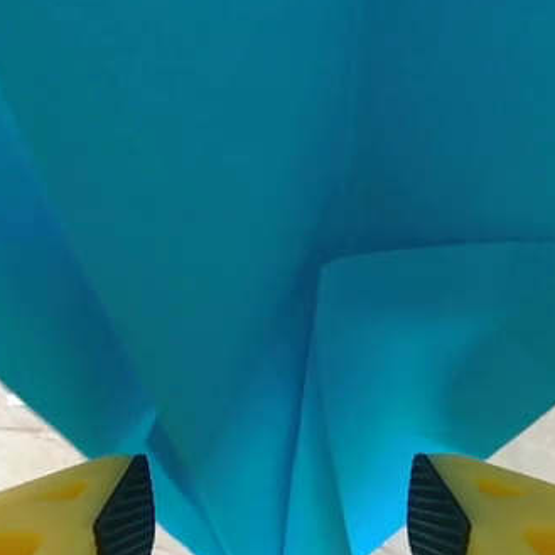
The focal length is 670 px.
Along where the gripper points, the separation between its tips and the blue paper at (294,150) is 0.7 inches.
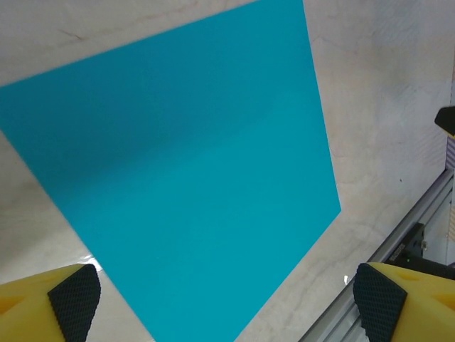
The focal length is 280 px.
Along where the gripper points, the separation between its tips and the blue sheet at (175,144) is 2.5 inches.
